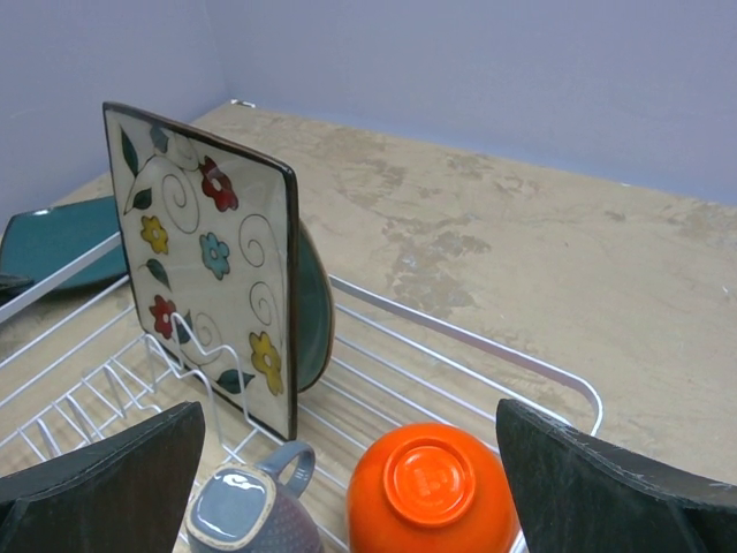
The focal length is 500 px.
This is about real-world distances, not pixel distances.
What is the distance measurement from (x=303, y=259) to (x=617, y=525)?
0.818 ft

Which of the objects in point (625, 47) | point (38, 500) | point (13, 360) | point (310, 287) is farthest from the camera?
point (625, 47)

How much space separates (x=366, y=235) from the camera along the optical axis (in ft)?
1.92

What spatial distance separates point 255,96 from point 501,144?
47.5 cm

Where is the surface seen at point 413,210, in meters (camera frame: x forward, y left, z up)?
(0.613, -0.055, 0.080)

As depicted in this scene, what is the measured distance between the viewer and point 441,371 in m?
0.43

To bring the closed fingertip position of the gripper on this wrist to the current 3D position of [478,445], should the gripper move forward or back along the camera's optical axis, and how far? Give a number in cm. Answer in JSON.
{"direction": "forward", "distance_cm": 15.9}

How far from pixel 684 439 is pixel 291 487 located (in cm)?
28.6

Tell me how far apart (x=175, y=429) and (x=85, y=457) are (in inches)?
1.13

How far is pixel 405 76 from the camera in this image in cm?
70.9

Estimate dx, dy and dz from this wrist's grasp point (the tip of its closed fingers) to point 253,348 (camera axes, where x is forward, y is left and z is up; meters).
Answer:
(0.220, 0.078, -0.015)

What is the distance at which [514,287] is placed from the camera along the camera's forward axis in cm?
49.9

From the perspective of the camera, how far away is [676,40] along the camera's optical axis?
19.95 inches

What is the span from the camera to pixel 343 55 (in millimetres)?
746

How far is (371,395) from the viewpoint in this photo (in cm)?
42.4

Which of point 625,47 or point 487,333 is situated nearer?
point 487,333

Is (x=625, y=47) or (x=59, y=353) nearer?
(x=59, y=353)

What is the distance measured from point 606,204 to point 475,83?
229 millimetres

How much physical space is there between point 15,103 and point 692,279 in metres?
0.84

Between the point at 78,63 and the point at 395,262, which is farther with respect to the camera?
the point at 78,63

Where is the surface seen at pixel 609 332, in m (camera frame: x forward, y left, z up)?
(0.447, -0.214, -0.050)

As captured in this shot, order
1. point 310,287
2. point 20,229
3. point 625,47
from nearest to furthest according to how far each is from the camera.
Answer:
point 310,287 → point 625,47 → point 20,229

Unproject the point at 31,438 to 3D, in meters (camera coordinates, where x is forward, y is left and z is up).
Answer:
(0.422, 0.295, -0.142)

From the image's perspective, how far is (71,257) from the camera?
58.5 cm

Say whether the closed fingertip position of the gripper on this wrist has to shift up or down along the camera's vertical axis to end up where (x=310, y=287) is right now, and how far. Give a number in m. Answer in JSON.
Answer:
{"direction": "up", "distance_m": 0.031}

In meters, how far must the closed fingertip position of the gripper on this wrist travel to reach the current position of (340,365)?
0.31

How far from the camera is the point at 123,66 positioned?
77.0 centimetres
